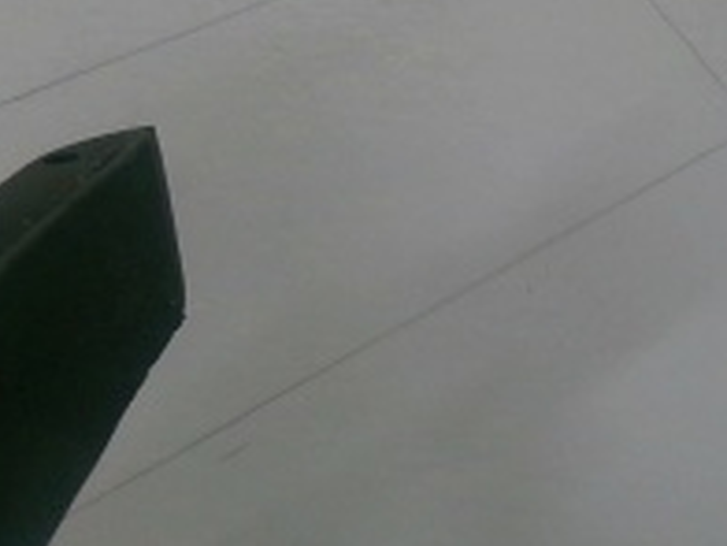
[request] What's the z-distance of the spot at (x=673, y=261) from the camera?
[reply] Roughly 7.2 inches from the viewpoint.
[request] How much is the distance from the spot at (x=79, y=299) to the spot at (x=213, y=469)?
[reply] ~3.9 inches
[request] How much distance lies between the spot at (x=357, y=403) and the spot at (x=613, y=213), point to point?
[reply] My estimate is 3.0 inches.
